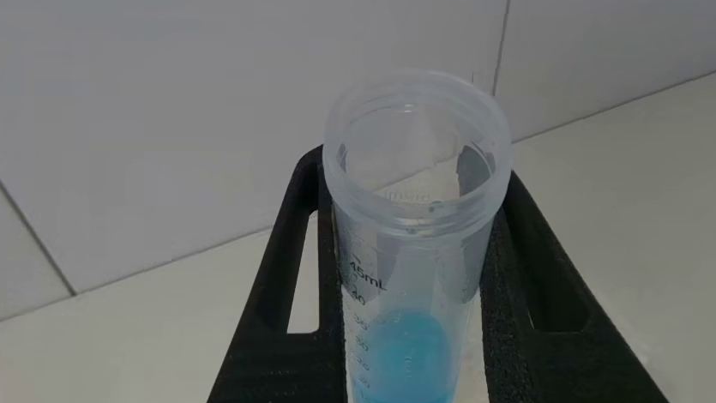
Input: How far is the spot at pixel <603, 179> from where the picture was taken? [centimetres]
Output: Approximately 54.0 cm.
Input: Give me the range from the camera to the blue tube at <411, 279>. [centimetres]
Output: 10.4 cm from the camera.
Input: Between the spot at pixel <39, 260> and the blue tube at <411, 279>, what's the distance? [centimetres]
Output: Roughly 40.6 cm.
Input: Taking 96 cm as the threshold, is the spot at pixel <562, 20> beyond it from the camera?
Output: no
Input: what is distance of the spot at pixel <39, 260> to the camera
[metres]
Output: 0.420 m or so.
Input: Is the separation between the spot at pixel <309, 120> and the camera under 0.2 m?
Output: no
